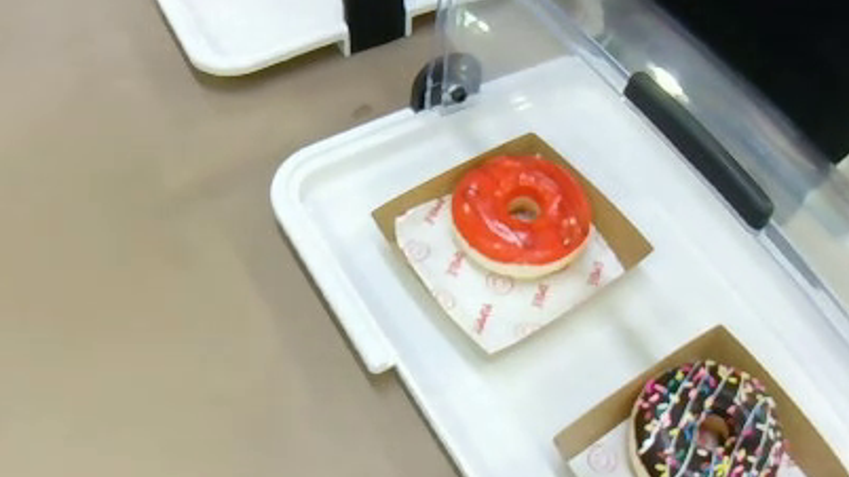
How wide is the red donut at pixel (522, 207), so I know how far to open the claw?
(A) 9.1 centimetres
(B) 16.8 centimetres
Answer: A
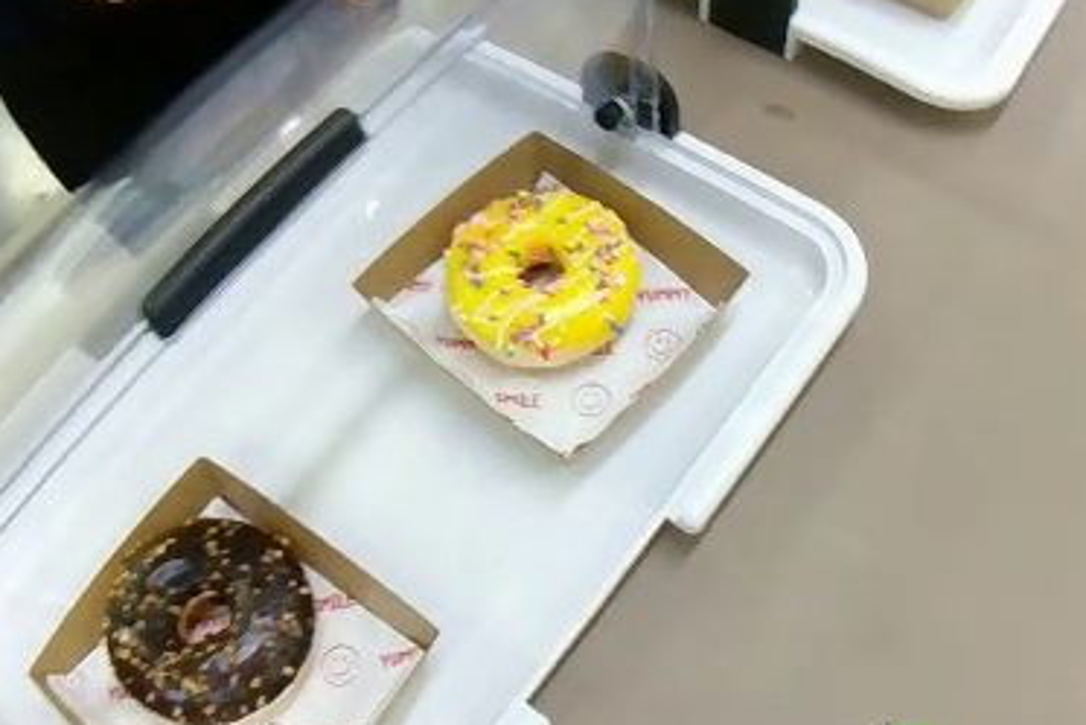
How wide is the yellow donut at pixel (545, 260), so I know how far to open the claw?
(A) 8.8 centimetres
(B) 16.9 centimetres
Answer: A
